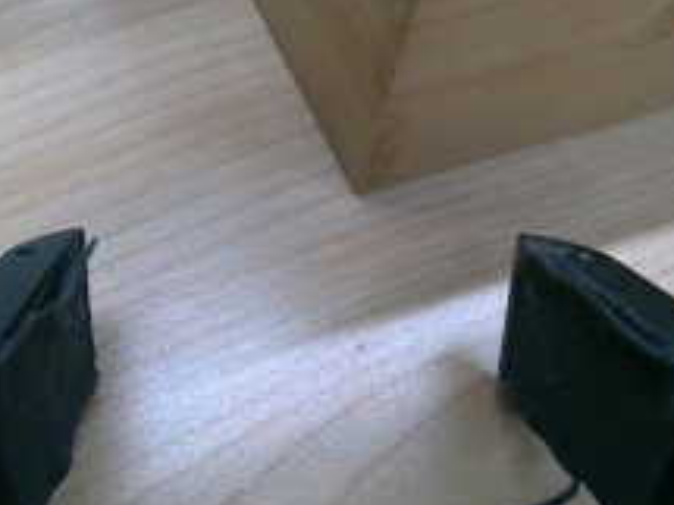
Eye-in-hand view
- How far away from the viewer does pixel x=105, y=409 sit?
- 0.097m.
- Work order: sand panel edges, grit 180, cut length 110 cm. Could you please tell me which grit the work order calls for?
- 180 grit
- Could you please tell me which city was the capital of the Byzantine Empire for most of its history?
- Constantinople
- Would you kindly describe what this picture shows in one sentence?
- Two dark gripper fingers are held open over a pale wooden surface, with the corner of a tan wooden object near the top.
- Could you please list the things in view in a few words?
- Two dark gripper fingers, a wooden object, a wooden surface
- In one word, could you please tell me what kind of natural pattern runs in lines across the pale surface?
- Grain
